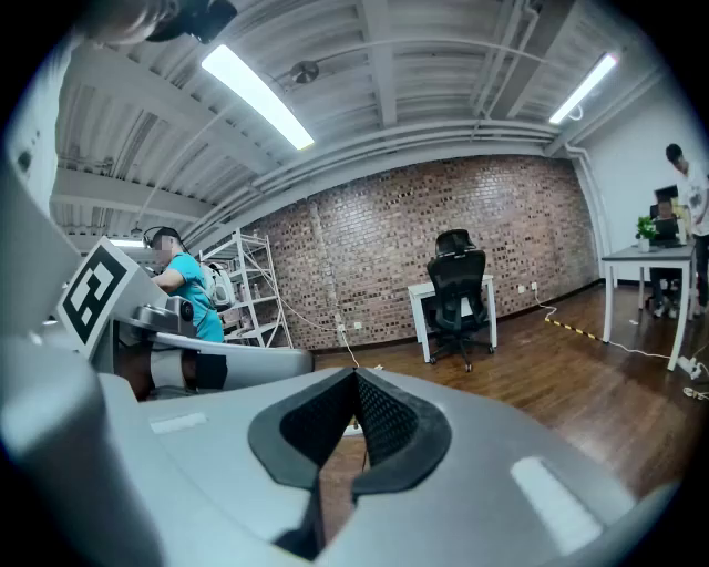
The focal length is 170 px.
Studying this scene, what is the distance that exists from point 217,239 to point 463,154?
448.2 cm

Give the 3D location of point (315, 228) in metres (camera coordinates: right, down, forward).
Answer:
(-0.593, -0.817, 2.284)

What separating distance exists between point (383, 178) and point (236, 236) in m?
2.10

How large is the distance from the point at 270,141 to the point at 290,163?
45.5cm

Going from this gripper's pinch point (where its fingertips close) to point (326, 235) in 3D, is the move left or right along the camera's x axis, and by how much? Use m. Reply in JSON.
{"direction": "left", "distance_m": 0.417}

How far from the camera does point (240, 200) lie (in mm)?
2081

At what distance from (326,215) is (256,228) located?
1.29 m

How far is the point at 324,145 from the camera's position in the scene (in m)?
1.94

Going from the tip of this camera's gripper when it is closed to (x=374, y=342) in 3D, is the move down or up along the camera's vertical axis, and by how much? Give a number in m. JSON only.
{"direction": "down", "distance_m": 0.741}

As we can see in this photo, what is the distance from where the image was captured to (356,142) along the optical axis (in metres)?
1.58

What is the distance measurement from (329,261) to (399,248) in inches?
37.71

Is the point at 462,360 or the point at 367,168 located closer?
the point at 462,360

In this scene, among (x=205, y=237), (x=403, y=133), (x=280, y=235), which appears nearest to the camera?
(x=403, y=133)

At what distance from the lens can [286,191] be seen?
2.32 meters

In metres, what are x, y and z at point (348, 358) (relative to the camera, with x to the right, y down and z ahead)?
(-0.109, 0.976, 2.131)

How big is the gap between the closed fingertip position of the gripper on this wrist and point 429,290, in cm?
157.1

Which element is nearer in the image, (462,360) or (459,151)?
(462,360)

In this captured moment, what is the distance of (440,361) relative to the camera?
1518 millimetres

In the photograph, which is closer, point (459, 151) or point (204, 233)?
point (459, 151)

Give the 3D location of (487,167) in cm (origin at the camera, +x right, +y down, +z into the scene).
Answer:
(186.8, -167.8, 170.7)

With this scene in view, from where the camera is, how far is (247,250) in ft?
8.01

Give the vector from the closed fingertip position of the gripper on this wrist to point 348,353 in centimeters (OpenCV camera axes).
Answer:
(-10.8, 91.2, 215.0)

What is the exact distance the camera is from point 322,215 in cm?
224.7

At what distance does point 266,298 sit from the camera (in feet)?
7.24

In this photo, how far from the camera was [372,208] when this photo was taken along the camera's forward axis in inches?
82.78

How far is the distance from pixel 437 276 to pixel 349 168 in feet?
6.37

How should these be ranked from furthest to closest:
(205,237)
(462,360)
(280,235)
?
(205,237) → (280,235) → (462,360)
